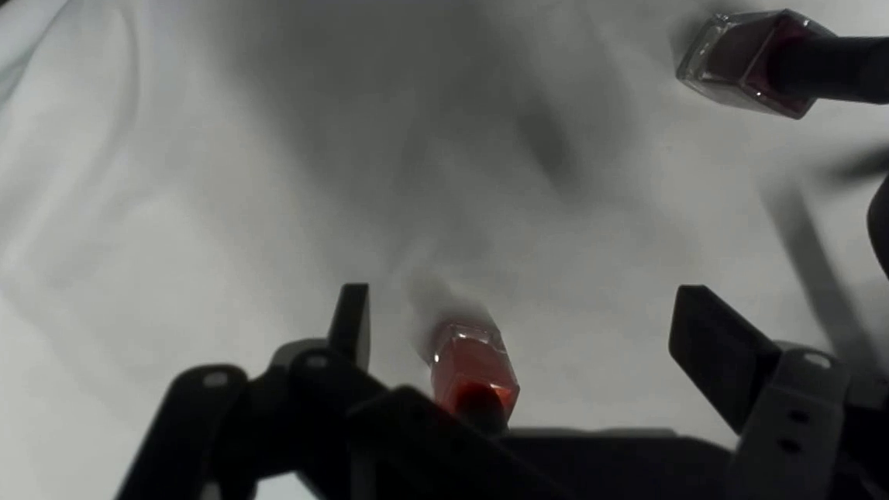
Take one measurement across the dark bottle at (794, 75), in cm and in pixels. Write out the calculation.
Physical span ≈ 3.0 cm
Edge pixels: (786, 116), (806, 17)
Span in pixels = sqrt((806 - 786)^2 + (116 - 17)^2) = 101 px
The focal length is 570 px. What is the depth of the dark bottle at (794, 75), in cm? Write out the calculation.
Distance from the camera = focal length * physical span / span in pixels = 570 * 3.0 / 101 = 16.9 cm
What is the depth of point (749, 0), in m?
0.213
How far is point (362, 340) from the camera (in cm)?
13.3
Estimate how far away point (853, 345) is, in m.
0.259
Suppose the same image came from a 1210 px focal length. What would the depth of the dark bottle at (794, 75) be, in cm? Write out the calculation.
Distance from the camera = focal length * physical span / span in pixels = 1210 * 3.0 / 101 = 35.9 cm
